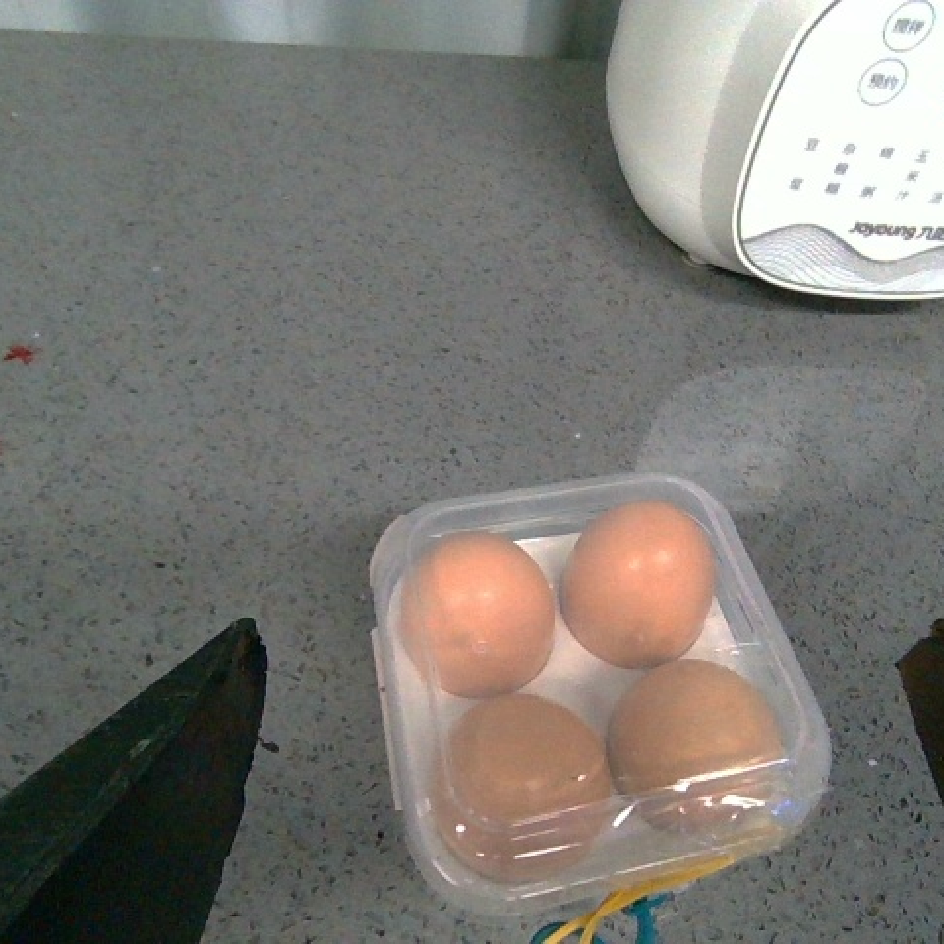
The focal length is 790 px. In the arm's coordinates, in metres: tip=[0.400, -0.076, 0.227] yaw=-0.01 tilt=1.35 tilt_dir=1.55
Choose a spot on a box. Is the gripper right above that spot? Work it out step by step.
Box: at (758, 801)
Going straight down, the gripper lands at: (519, 920)
Offset right in the picture ≈ 0.051 m
Offset up in the picture ≈ 0.020 m
Picture right, in the arm's axes = (cos(yaw), sin(yaw)) = (cos(-0.01), sin(-0.01)) = (1.000, -0.010)
Picture up, in the arm's axes = (-sin(yaw), cos(yaw)) = (0.010, 1.000)
Move = offset right × picture right + offset up × picture up = 0.051 × (1.000, -0.010) + 0.020 × (0.010, 1.000) = (0.051, 0.019) m
Goal = tip + move = (0.400, -0.076) + (0.051, 0.019) = (0.451, -0.057) m
Length of the move = √(0.051² + 0.019²) = 0.054 m
Lined up (within 0.02 m)? 0.054 ≥ 0.02, so no
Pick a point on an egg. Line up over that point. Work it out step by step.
Egg: at (640, 575)
Going straight down, the gripper lands at: (519, 920)
Offset right in the picture ≈ 0.029 m
Offset up in the picture ≈ 0.075 m
Picture right, in the arm's axes = (cos(yaw), sin(yaw)) = (cos(-0.01), sin(-0.01)) = (1.000, -0.010)
Picture up, in the arm's axes = (-sin(yaw), cos(yaw)) = (0.010, 1.000)
Move = offset right × picture right + offset up × picture up = 0.029 × (1.000, -0.010) + 0.075 × (0.010, 1.000) = (0.030, 0.075) m
Goal = tip + move = (0.400, -0.076) + (0.030, 0.075) = (0.430, -0.001) m
Length of the move = √(0.030² + 0.075²) = 0.081 m
Already lined up (within 0.02 m)? 0.081 ≥ 0.02, so no
